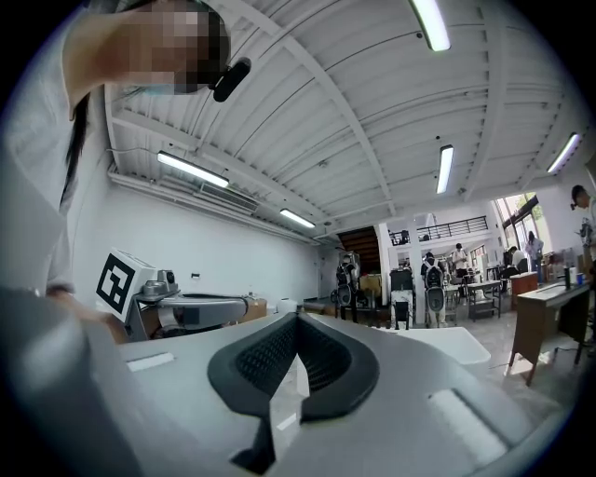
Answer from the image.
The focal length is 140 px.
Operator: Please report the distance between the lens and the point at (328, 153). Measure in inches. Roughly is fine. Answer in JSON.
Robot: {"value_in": 71}
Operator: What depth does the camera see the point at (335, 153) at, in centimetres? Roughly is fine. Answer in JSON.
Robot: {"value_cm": 180}
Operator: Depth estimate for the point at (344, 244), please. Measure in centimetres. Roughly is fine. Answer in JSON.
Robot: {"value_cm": 480}
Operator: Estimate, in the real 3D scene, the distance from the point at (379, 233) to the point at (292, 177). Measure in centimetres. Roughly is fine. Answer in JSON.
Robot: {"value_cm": 284}
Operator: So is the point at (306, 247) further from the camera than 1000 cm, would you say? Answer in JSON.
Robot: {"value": false}
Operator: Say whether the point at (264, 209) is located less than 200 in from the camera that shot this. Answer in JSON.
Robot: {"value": true}
